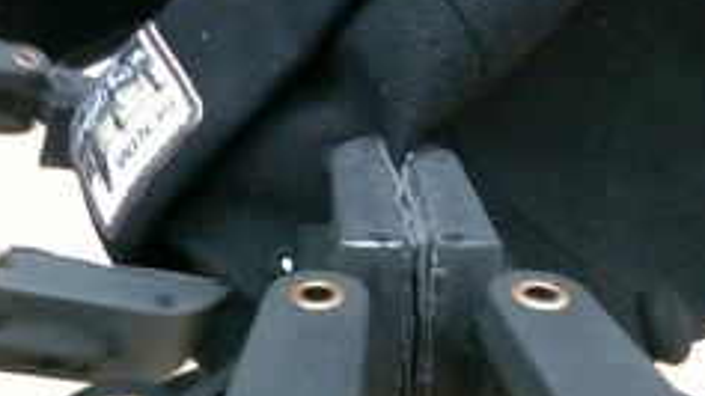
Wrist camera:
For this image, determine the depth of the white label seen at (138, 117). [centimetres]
13.9

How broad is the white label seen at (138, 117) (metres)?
0.035

